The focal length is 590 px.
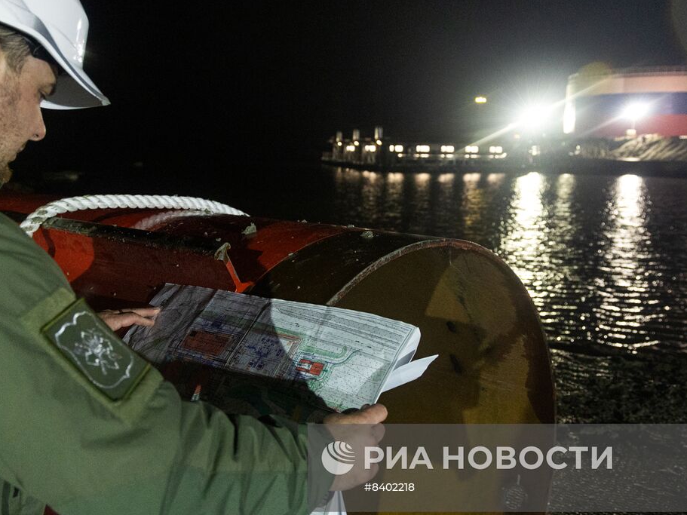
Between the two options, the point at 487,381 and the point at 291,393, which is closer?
the point at 291,393

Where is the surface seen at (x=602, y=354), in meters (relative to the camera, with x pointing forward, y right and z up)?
(6.06, 2.57, -0.96)

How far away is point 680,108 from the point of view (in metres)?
53.6

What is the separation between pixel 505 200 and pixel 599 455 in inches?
716

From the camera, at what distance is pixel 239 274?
6.18 feet

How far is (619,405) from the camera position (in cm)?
488

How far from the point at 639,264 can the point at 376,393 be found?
10142 millimetres

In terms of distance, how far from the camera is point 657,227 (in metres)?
14.4

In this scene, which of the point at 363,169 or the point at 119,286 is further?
the point at 363,169

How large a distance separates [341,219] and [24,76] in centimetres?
1556

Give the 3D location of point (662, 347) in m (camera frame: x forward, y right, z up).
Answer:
(6.28, 3.26, -0.92)

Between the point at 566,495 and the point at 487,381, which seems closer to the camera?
the point at 487,381

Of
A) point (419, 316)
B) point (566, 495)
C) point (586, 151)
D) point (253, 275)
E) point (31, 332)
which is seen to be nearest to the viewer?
point (31, 332)

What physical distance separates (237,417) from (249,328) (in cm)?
56

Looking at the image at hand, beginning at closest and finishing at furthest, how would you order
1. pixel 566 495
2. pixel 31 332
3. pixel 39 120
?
pixel 31 332, pixel 39 120, pixel 566 495

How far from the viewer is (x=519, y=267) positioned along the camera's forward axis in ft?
33.1

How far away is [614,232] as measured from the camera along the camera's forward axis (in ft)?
44.5

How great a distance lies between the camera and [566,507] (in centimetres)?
358

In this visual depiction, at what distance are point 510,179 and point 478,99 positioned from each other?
4219 centimetres

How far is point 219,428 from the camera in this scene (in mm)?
1054

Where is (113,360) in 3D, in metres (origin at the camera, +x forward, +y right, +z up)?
(0.97, -0.39, -0.17)

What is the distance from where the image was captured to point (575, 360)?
584cm

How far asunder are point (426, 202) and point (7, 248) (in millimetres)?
21324
